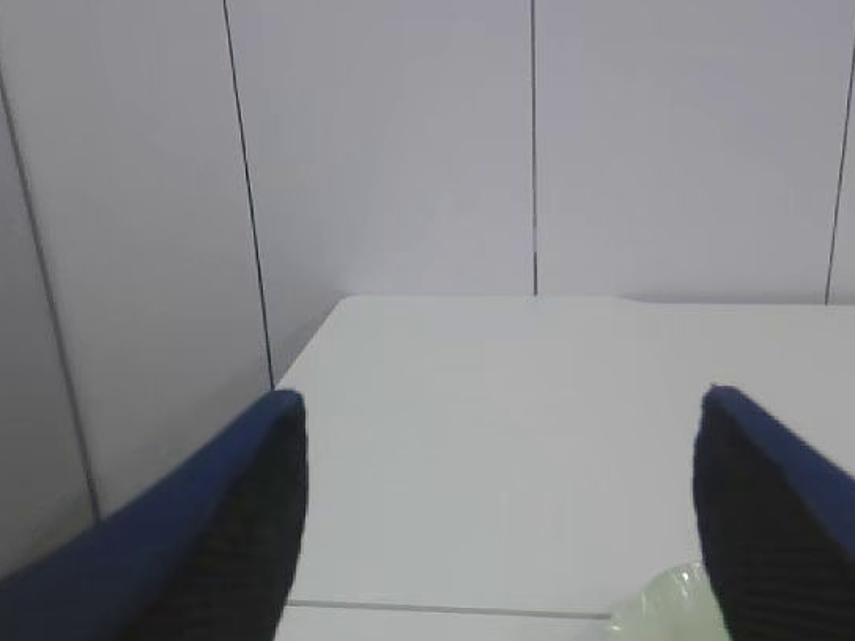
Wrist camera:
- tool tip to the translucent pale green ruffled plate located at (676,610): 43 cm
